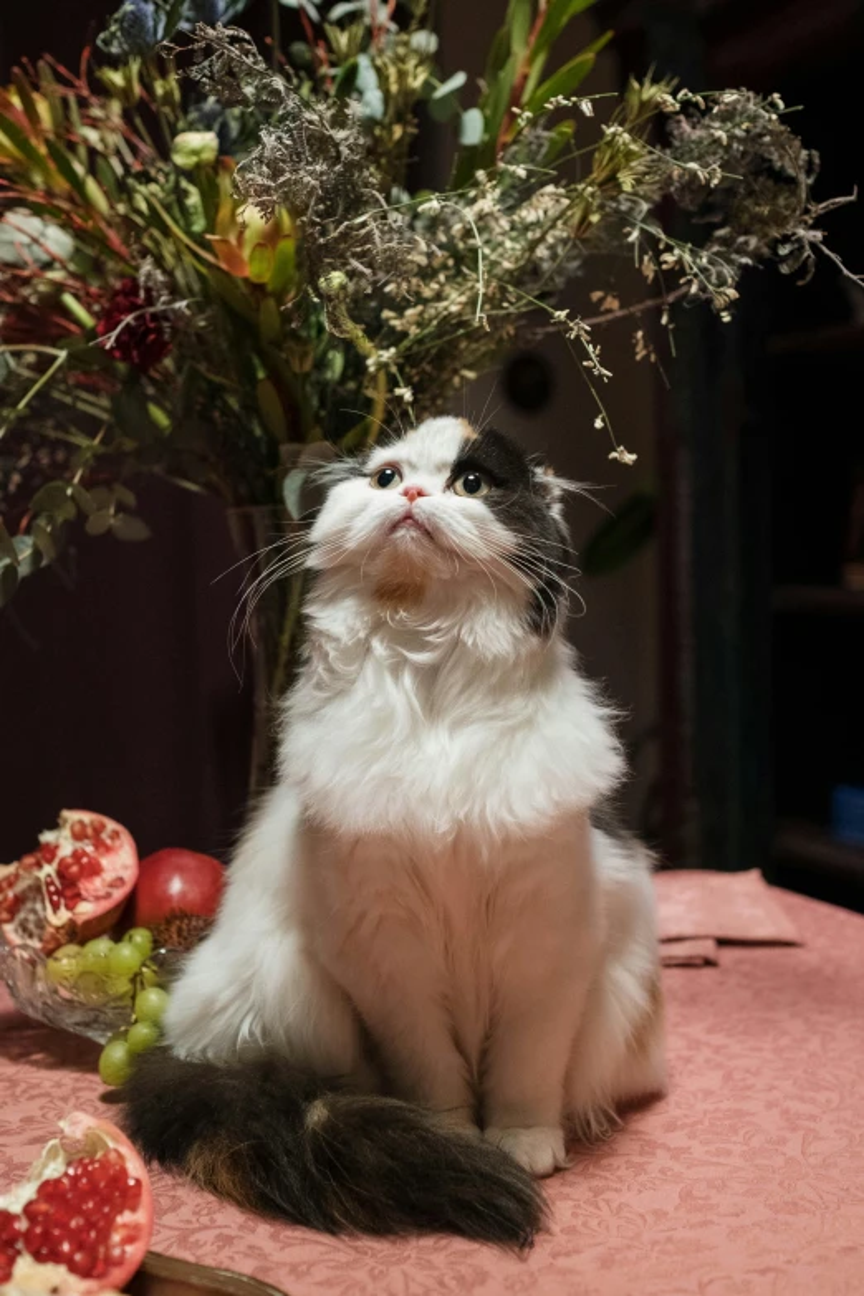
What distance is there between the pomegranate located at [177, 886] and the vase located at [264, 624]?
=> About 164 mm.
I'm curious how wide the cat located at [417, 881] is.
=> About 208 mm.
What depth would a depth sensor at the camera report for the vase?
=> About 1061 mm.
